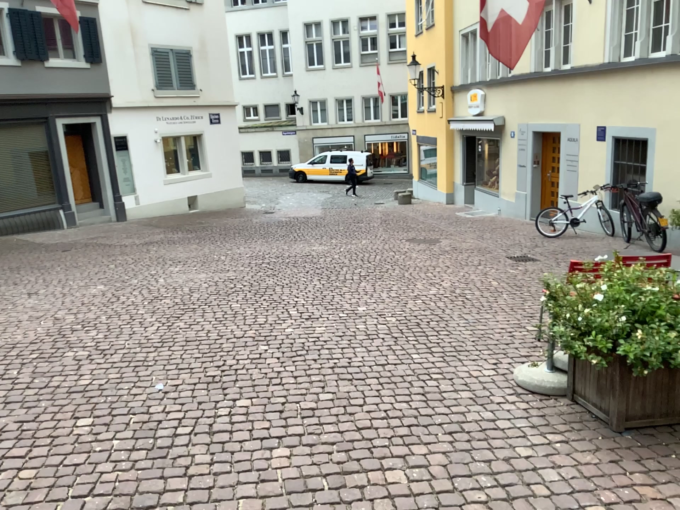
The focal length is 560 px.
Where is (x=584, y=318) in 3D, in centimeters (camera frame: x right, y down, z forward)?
(141, 36, 316)

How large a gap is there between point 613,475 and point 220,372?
9.02 ft

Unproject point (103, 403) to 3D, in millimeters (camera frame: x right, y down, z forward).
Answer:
(-1528, 984, 3725)

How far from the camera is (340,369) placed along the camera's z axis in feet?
14.4

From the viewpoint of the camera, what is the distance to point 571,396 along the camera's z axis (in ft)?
11.9

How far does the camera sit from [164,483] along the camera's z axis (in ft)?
8.99

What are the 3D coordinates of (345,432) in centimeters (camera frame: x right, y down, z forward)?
(6, 103, 327)

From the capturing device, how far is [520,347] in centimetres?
472

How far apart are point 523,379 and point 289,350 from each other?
6.44 ft

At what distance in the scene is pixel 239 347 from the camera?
495cm

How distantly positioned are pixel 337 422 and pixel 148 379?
1.59 meters

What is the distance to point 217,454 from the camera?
303cm

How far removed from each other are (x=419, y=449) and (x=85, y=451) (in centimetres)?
183

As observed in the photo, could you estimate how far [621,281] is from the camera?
313cm

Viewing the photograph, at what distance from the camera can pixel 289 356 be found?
15.4 ft

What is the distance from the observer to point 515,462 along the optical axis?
2.88 metres
